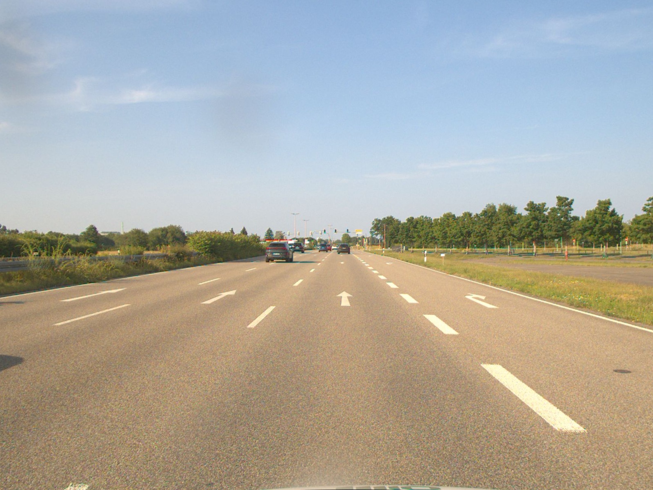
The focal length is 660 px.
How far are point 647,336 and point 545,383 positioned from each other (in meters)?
4.89

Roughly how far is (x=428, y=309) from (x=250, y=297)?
5439 mm

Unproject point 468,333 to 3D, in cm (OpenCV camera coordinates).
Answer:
(250, 148, 1149)

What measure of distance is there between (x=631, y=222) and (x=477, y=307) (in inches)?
2631

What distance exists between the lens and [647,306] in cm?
1541

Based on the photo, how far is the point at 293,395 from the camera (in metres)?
6.74

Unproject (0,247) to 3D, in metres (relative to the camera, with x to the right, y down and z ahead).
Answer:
(-27.19, 0.22, 56.10)

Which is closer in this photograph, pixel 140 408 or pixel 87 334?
pixel 140 408

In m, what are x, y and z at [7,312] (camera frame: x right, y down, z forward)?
(-6.79, 1.37, 14.33)

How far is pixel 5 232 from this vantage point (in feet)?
191

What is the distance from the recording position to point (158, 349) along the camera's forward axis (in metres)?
9.60

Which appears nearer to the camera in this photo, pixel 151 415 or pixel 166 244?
pixel 151 415

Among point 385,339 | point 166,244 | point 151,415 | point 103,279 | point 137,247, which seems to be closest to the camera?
point 151,415

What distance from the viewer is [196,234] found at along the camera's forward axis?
5059 centimetres

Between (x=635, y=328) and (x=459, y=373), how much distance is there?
5941mm

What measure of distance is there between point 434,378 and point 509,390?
0.93 meters

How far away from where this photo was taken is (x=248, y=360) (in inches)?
338

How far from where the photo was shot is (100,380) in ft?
24.2

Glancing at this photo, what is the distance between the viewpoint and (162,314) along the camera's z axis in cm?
1418

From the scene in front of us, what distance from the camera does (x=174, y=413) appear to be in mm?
6059

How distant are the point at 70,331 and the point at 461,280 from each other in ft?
64.9

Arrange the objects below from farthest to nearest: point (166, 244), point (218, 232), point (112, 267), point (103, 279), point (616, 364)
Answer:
point (218, 232) → point (166, 244) → point (112, 267) → point (103, 279) → point (616, 364)

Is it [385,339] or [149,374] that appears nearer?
[149,374]
